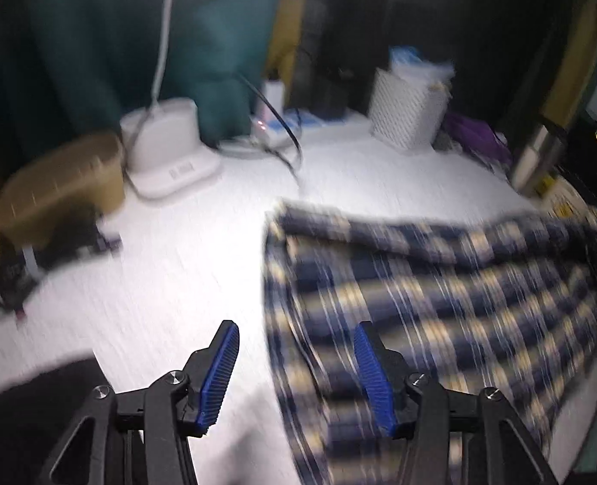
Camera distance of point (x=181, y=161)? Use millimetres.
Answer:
274 mm
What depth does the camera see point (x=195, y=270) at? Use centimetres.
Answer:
20 cm
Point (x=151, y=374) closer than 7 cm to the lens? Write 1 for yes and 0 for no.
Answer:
0
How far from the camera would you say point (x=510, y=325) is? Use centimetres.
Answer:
17 cm
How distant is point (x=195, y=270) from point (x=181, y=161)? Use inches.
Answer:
6 in
